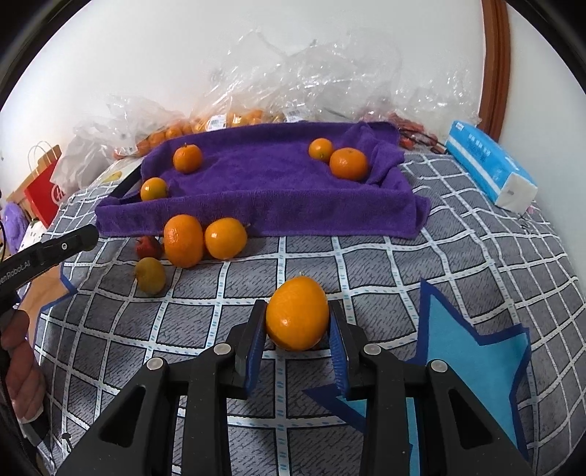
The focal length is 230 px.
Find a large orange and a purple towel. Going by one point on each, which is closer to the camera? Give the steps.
Large orange: at (297, 313), depth ≈ 9.7 cm
Purple towel: at (257, 175), depth ≈ 24.9 cm
Compare the depths: 9.7 < 24.9
Answer: large orange
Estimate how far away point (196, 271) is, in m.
0.16
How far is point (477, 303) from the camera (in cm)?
12.3
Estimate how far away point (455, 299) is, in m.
0.13
